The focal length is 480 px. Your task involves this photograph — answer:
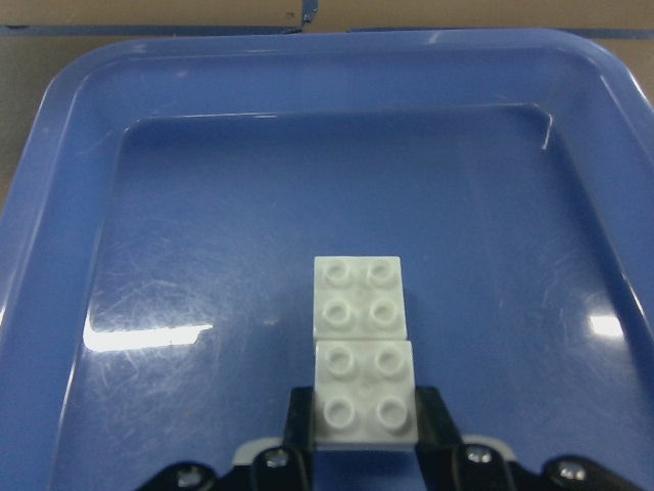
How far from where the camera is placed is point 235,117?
24.2 centimetres

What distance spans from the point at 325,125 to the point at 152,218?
0.10 meters

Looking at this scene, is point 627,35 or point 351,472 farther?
point 627,35

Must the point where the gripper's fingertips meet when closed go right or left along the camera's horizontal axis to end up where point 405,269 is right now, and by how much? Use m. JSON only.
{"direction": "right", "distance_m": 0.020}

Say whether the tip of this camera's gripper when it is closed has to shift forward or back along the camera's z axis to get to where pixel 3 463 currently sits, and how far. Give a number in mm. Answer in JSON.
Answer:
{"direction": "back", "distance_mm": 18}

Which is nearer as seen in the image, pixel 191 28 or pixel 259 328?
pixel 259 328

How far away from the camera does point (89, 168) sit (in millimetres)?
208

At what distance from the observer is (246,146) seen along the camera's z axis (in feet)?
0.76

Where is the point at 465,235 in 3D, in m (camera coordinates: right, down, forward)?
(0.059, -0.004, 0.207)

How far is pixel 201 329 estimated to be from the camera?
182 millimetres

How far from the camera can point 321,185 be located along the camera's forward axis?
22.0 centimetres

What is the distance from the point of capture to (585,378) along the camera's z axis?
0.571 feet

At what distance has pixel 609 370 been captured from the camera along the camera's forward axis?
0.576 feet

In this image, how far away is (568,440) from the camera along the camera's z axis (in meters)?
0.16

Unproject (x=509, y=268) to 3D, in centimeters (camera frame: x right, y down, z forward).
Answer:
(7.5, 1.0, 19.8)

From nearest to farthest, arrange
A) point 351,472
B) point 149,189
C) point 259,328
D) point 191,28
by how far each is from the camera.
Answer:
1. point 351,472
2. point 259,328
3. point 149,189
4. point 191,28

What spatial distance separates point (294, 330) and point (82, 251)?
93mm

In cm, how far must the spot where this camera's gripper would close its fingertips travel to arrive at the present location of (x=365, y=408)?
1.4

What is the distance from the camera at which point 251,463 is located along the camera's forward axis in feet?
0.36

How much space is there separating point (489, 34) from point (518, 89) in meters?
0.03

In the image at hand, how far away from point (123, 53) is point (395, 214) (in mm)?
147

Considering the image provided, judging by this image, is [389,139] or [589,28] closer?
[389,139]

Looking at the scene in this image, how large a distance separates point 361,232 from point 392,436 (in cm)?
8.9

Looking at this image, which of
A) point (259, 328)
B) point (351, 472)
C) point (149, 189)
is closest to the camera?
point (351, 472)

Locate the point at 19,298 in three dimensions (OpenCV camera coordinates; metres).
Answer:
(-0.103, 0.018, 0.158)

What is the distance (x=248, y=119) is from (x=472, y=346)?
15.3cm

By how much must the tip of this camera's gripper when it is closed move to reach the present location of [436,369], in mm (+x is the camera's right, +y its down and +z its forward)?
(28, -12, 15)
